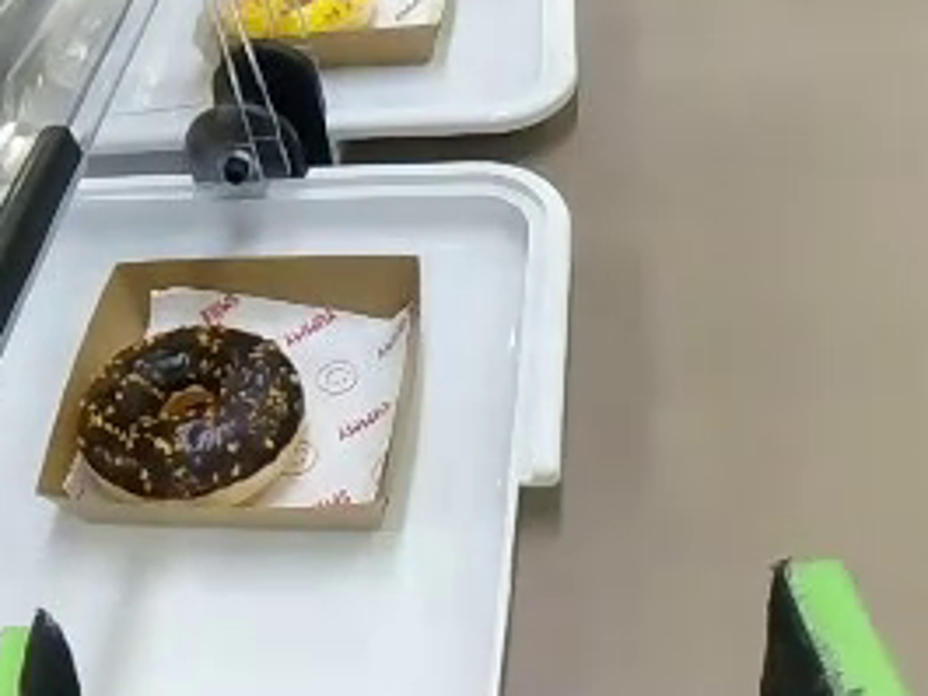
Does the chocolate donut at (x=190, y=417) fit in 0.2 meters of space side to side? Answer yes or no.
Yes.
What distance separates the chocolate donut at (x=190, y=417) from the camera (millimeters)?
506 millimeters.
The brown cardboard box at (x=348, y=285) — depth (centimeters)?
55.8 centimeters.
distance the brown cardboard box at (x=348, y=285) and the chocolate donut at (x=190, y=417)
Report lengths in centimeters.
9.8 centimeters.
